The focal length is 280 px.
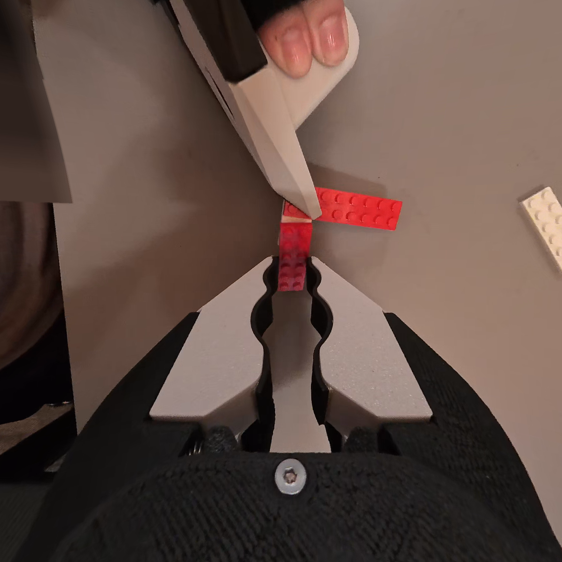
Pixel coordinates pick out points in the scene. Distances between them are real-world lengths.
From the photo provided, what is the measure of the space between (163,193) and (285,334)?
0.119 m

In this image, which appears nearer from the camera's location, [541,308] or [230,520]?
[230,520]

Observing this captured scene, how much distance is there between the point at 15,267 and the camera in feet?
0.790

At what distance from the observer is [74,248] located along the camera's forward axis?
19.2 centimetres

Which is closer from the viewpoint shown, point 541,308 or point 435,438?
point 435,438

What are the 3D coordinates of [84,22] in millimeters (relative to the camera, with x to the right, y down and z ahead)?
(-121, -159, 180)

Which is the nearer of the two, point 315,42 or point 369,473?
point 369,473

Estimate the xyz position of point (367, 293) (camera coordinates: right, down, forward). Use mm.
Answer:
(54, 8, 169)

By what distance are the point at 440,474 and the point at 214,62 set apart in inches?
5.09

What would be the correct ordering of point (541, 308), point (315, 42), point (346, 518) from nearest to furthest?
1. point (346, 518)
2. point (315, 42)
3. point (541, 308)

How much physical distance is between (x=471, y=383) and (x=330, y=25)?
0.642ft

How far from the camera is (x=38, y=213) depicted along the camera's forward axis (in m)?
0.242

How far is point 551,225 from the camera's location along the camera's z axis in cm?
14.9

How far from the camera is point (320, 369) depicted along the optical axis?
0.074 m

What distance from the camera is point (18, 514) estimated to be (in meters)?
0.224

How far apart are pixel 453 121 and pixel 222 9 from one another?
0.137 m

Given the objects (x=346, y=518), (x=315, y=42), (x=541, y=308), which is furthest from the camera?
(x=541, y=308)

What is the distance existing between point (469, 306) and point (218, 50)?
0.176 m

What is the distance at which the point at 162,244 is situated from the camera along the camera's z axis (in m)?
0.184

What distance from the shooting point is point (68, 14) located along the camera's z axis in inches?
7.11

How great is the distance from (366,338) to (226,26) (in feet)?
0.343

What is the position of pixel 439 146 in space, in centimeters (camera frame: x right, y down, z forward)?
(9.2, -7.8, 15.8)

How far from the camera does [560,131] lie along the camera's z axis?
149 mm
